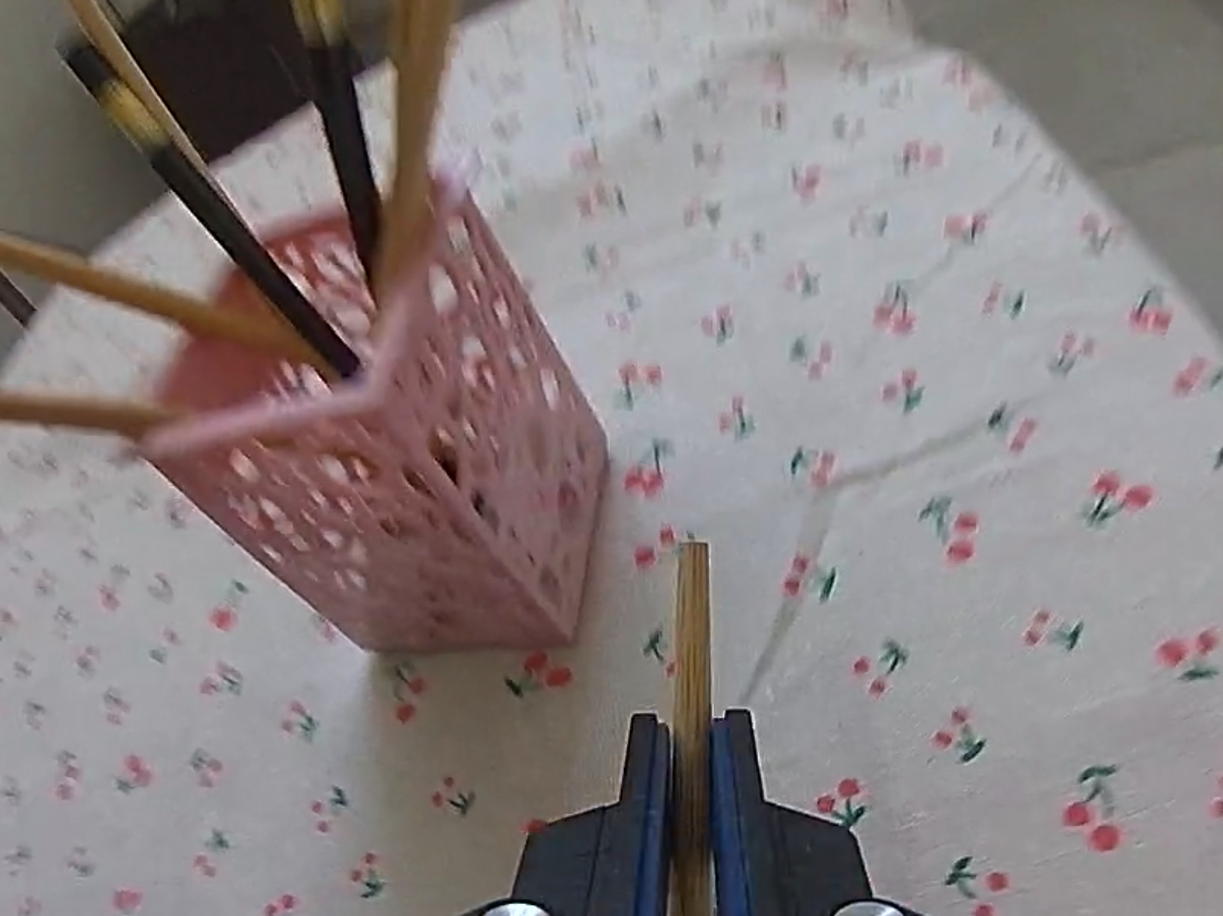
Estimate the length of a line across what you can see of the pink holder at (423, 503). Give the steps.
Real size ≈ 9.4 cm
Opposite edges: (284, 581), (532, 308)
Size in pixels = √((532 - 284)² + (581 - 308)²) = 369 px
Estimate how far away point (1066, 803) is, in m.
0.183
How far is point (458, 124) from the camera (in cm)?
41.4
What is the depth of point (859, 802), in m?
0.198
